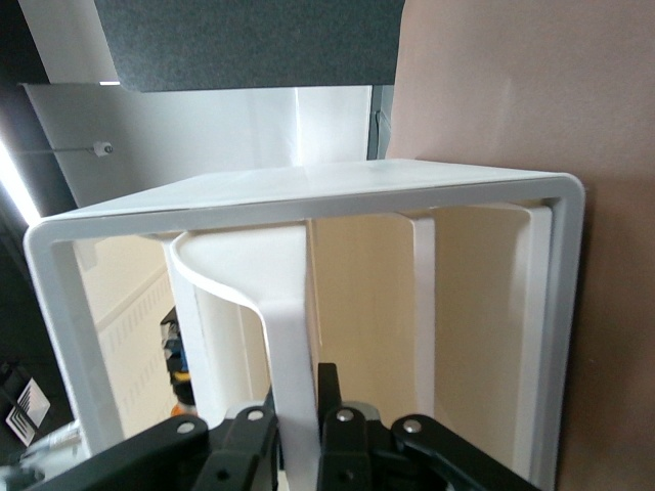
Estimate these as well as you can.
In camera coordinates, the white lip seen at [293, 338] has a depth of 118 mm.
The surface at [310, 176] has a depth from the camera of 324 mm.
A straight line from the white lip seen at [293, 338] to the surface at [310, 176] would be 223 mm long.
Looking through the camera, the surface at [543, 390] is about 246 mm away.
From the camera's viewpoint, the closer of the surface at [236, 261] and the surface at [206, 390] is the surface at [236, 261].
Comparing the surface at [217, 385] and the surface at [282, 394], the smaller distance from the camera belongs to the surface at [282, 394].
